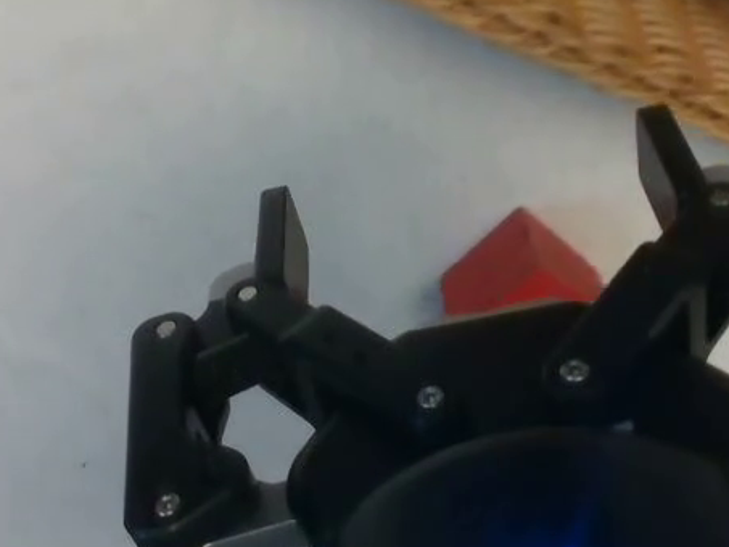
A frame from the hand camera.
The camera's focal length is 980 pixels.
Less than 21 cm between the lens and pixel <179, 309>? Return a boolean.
False
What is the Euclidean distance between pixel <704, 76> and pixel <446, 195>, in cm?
11.8 cm
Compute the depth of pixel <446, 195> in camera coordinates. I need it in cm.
40.9 cm
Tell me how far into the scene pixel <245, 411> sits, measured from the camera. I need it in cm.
47.4 cm
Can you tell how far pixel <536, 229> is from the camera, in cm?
40.3 cm
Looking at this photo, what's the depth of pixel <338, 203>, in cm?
41.1 cm
